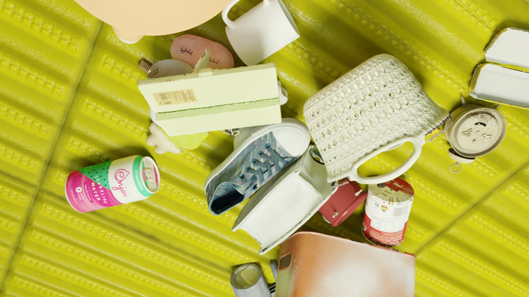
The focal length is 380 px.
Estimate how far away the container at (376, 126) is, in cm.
56.8
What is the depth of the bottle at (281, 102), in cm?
67.2
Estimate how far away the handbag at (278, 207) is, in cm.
71.9
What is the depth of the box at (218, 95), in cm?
54.8
